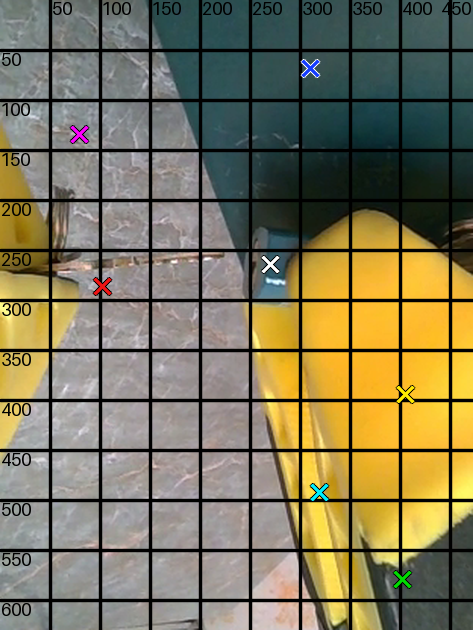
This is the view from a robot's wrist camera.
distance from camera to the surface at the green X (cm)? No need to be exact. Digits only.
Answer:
7
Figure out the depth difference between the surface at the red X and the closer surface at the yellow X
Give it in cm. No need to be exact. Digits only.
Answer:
16
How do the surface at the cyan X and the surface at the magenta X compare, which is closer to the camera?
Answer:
surface at the cyan X
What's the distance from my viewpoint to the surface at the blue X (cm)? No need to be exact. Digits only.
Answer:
6
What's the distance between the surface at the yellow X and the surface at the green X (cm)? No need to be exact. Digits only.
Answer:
2
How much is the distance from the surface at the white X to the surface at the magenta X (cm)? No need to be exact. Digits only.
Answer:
12
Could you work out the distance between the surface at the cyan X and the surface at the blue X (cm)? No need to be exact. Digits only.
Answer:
6
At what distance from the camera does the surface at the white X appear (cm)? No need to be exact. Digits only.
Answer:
8
